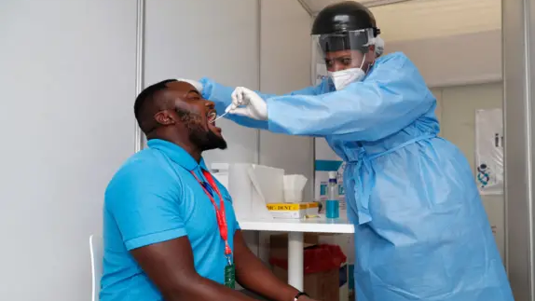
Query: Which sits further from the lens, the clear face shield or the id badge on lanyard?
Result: clear face shield
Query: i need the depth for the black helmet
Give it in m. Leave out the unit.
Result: 2.08
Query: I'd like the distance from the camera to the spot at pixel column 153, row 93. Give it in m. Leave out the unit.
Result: 1.81
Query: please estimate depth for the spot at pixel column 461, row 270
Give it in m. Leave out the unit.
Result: 1.91
